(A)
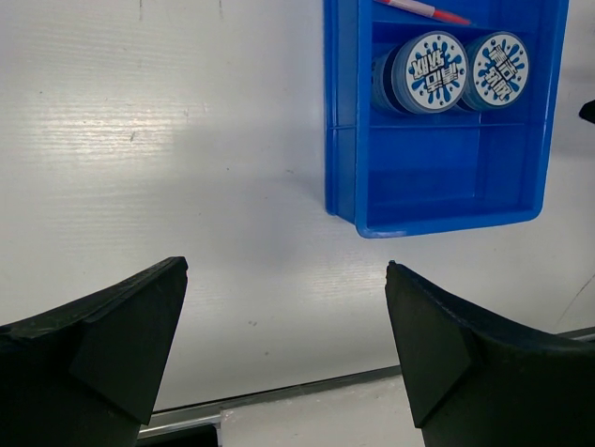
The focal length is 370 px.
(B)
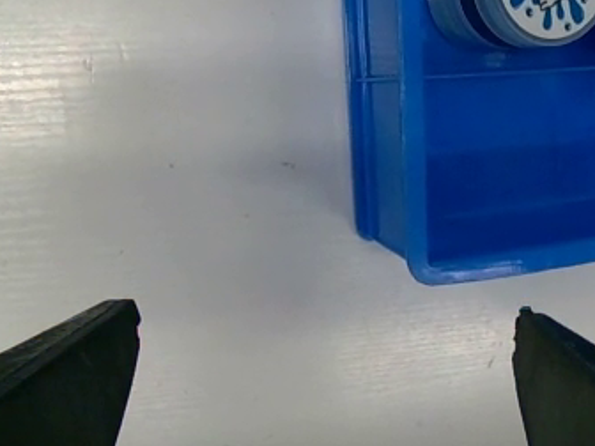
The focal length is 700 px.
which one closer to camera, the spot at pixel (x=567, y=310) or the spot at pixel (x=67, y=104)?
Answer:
The spot at pixel (x=67, y=104).
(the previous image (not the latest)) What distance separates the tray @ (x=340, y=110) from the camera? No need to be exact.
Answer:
318 millimeters.
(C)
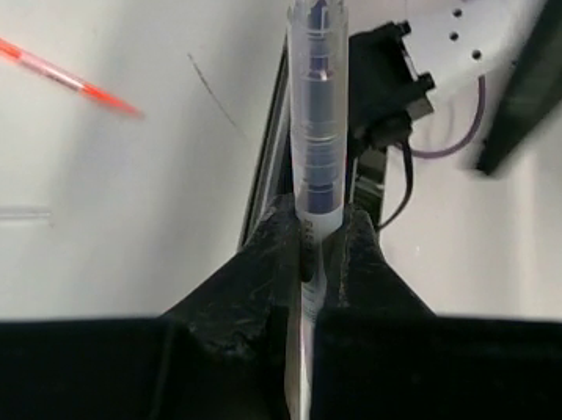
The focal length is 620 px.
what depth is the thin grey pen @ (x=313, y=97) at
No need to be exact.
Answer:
100 millimeters.
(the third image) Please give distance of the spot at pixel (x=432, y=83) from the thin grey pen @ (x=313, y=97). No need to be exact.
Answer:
367 millimeters.
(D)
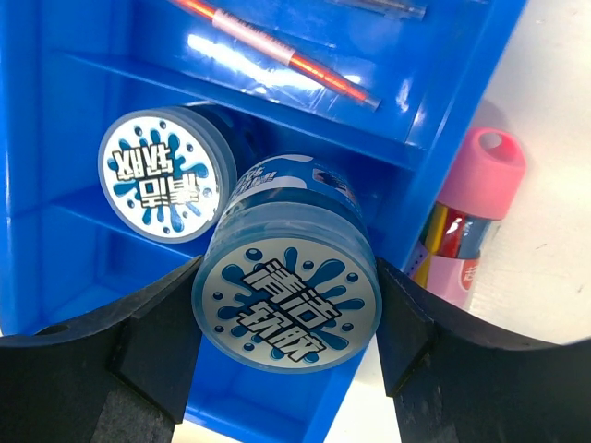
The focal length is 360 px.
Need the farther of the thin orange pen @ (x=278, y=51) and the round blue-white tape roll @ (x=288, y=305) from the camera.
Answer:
The thin orange pen.
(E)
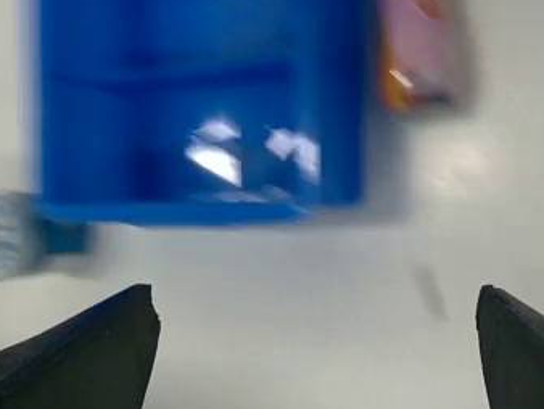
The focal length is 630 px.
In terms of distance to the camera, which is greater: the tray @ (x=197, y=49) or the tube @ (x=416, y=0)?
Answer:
The tray.
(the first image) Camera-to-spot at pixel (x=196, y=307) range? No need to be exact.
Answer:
361 millimeters.
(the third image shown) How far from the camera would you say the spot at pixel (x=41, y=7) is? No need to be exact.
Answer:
497 millimeters.
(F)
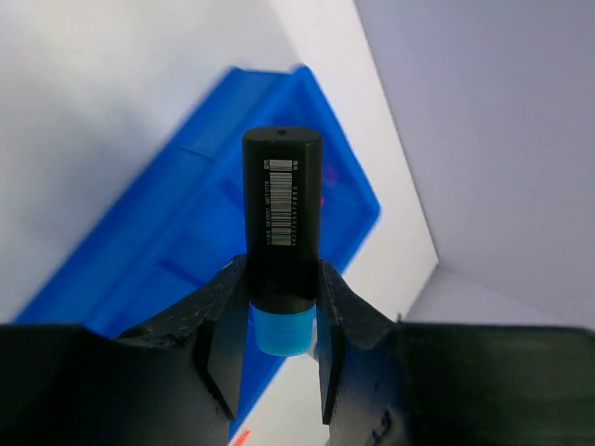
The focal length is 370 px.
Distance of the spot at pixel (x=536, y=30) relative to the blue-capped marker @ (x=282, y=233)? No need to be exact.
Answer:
319 millimeters.
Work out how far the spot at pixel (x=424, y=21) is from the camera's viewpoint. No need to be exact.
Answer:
356 millimeters.
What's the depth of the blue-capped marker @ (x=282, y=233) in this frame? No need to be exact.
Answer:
125 millimeters.
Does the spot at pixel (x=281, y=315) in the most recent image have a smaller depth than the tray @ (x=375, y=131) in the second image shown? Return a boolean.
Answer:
True
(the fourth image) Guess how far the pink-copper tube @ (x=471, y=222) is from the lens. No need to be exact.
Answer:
185 millimeters.
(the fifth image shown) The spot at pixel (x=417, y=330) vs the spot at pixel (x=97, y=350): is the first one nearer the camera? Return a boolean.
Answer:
False
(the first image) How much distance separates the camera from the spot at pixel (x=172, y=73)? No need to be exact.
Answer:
314 millimeters.
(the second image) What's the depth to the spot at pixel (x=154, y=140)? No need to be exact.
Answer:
348 millimeters.
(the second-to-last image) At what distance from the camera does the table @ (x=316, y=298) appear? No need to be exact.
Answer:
401 millimeters.
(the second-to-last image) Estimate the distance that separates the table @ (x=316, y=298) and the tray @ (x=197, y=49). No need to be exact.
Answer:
183 millimeters.
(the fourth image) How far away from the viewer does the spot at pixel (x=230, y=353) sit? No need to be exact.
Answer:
98 millimeters.
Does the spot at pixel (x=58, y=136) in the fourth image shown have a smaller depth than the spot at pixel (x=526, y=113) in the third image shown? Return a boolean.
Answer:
False
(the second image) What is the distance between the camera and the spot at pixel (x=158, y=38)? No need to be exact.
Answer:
340 millimeters.
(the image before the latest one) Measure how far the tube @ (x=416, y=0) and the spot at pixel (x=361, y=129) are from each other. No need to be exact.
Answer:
81 millimeters.
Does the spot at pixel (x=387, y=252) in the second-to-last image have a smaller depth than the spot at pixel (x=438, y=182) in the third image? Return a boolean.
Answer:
True
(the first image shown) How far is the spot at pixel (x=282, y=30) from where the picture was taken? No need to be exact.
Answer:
332 millimeters.
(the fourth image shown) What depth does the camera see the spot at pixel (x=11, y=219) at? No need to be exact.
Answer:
181 millimeters.
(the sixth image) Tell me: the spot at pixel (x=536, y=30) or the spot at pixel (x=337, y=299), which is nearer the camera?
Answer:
The spot at pixel (x=337, y=299).
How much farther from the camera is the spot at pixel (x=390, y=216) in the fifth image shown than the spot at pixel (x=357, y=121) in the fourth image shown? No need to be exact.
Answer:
164 millimeters.
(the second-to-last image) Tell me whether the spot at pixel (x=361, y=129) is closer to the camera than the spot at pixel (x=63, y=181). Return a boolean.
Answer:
True
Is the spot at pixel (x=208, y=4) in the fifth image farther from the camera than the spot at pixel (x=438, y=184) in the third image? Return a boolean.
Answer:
False
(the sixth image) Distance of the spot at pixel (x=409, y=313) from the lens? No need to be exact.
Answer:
815 millimeters.
